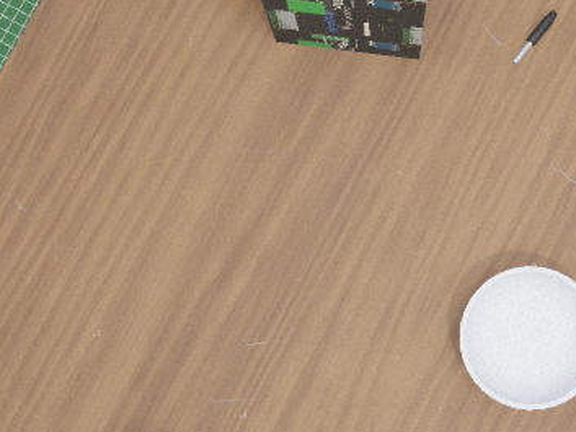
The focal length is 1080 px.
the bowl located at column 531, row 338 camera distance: 68 cm
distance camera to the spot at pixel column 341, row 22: 66 cm
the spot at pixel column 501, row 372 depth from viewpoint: 68 cm
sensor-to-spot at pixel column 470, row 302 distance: 67 cm
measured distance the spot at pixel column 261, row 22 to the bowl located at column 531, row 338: 27 cm
